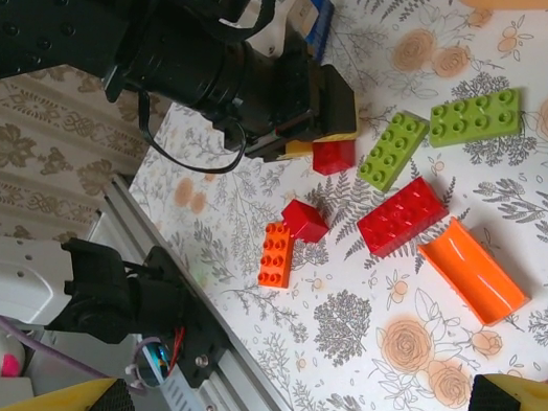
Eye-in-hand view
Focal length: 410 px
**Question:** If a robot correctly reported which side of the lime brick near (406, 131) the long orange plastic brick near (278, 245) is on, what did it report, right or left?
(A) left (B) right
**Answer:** A

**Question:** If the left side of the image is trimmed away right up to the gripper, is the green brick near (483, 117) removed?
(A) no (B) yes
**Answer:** A

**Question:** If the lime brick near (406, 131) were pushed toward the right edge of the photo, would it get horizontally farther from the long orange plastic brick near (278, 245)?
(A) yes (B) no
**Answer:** A

